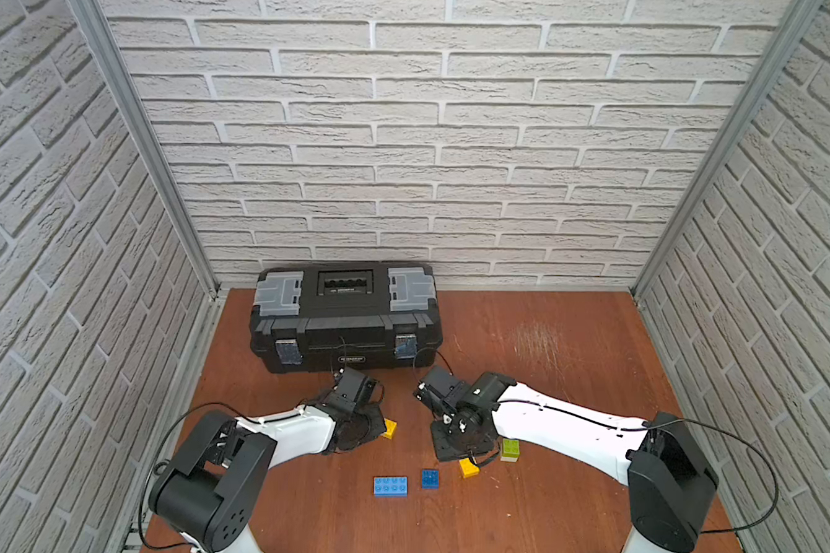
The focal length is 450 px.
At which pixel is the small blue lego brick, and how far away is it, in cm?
(430, 478), 87.7 cm
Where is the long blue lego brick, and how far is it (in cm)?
(384, 487), 87.2 cm
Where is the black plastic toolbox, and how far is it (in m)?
(305, 317), 0.924 m
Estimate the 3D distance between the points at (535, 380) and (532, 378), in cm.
0.8
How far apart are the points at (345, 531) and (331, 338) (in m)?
0.376
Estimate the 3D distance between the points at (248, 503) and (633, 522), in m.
0.429
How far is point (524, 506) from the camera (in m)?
0.866
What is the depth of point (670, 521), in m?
0.459
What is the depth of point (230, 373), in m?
1.052
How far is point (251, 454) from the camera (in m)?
0.481
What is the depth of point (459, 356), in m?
1.092
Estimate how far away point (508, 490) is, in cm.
88.7
